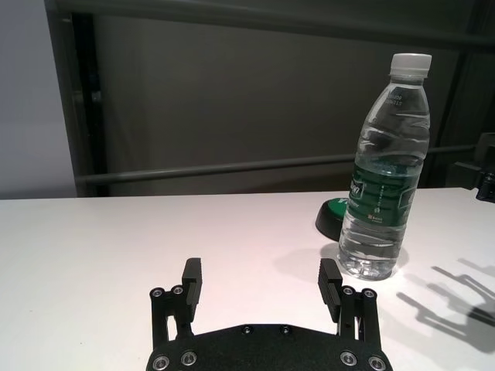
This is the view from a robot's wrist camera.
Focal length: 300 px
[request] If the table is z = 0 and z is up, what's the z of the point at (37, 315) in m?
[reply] 0.000
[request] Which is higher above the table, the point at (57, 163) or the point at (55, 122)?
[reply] point at (55, 122)
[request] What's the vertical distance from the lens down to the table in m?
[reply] 0.201
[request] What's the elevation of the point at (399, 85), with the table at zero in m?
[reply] 0.192
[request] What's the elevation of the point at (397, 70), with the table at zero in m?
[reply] 0.204
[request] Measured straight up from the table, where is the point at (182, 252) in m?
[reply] 0.000
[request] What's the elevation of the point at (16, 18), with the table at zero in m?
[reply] 0.240
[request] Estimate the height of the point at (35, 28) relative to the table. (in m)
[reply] 0.232
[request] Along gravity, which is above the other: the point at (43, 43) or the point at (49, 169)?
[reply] point at (43, 43)
